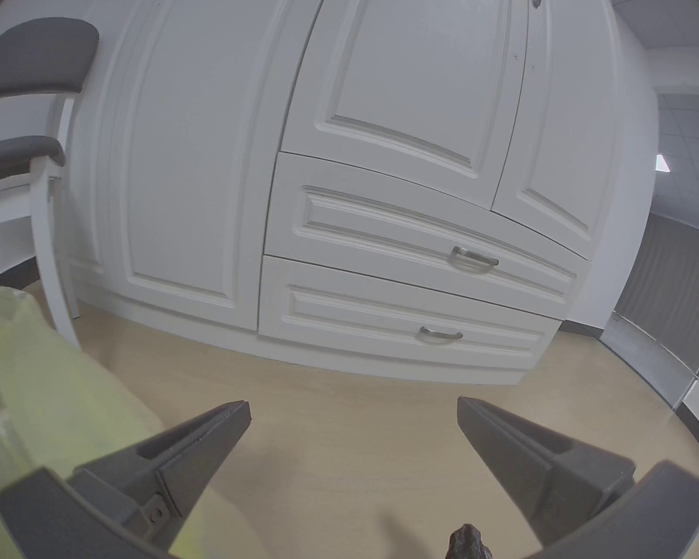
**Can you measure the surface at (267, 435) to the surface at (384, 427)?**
about 231 mm

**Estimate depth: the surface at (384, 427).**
about 404 mm

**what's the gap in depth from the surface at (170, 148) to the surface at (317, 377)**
about 180 mm

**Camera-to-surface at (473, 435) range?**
about 74 mm

